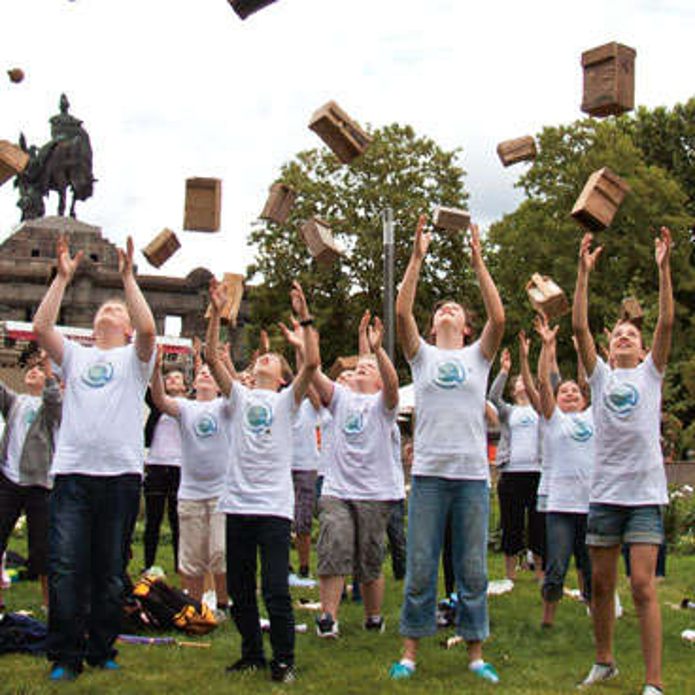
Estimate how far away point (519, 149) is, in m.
9.836
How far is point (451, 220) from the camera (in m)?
9.172
